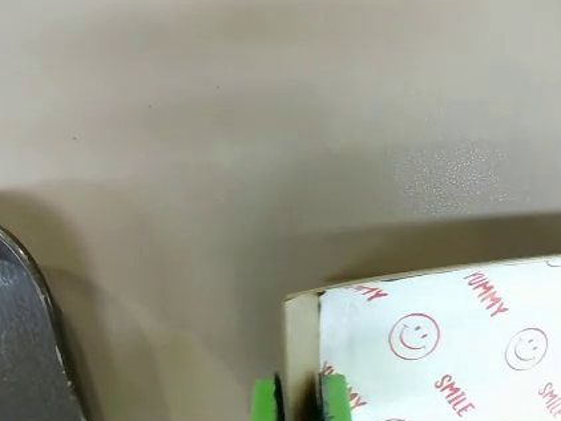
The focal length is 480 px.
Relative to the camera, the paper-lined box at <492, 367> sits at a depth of 158 millimetres.
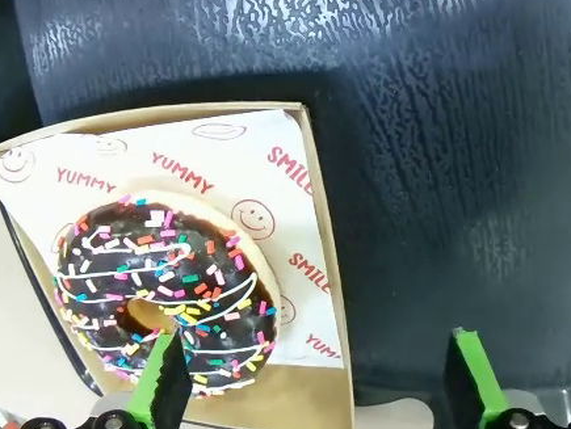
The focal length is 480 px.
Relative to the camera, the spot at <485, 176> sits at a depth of 150 millimetres.
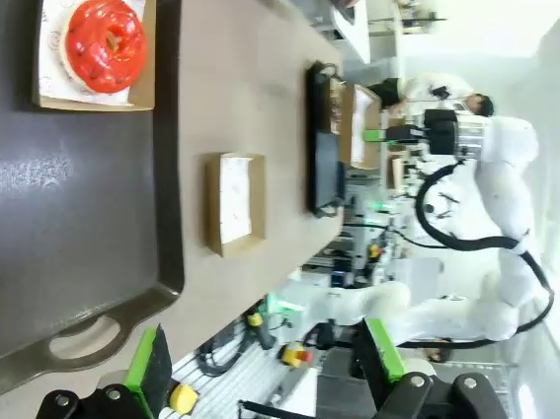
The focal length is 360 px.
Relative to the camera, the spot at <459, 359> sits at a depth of 3932 millimetres.
